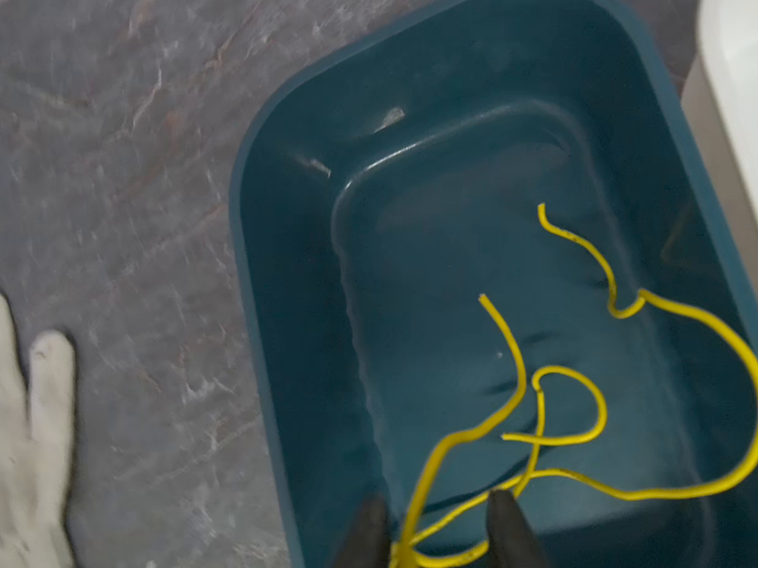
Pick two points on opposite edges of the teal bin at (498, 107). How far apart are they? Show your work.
Real span ≈ 16.4 cm
Opposite edges: (273, 465), (750, 289)
Span in pixels = sqrt((750 - 273)^2 + (465 - 289)^2) = 508 px
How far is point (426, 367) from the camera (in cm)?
20.6
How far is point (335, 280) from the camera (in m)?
0.22
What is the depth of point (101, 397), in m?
0.27
